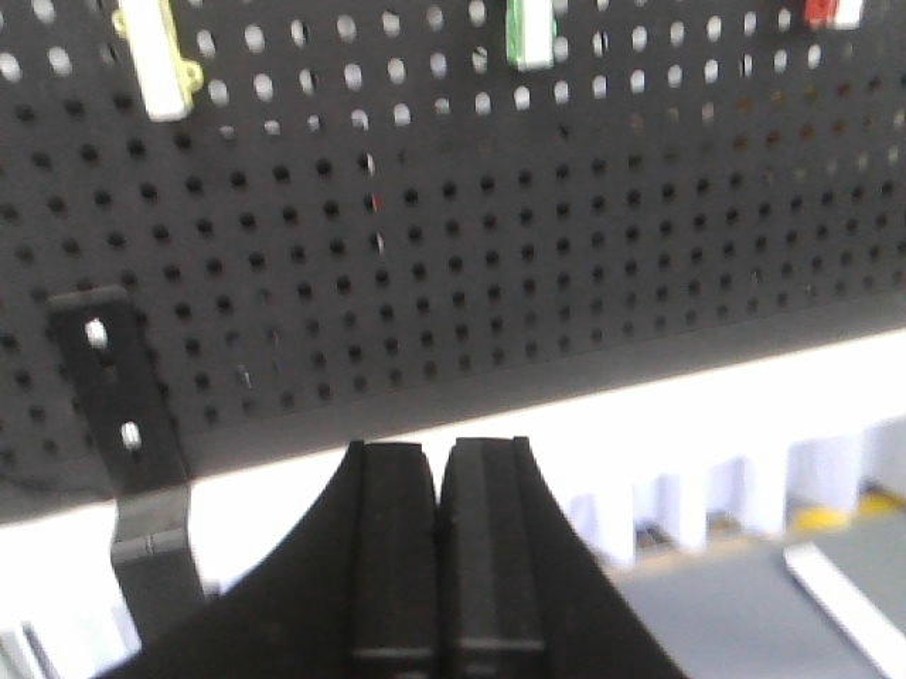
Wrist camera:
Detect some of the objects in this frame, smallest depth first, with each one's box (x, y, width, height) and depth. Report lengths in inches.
- yellow and white clip: [113, 0, 91, 122]; 9.2 in
- green and white clip: [507, 0, 49, 71]; 9.6 in
- white strip: [521, 0, 34, 69]; 9.7 in
- black perforated metal panel: [0, 0, 906, 518]; 10.9 in
- black metal bracket: [50, 287, 154, 357]; 11.0 in
- white strip: [593, 475, 43, 92]; 50.7 in
- white strip: [658, 468, 50, 84]; 52.3 in
- white strip: [732, 443, 57, 95]; 53.6 in
- white strip: [789, 431, 76, 82]; 55.0 in
- white strip: [866, 424, 40, 73]; 55.8 in

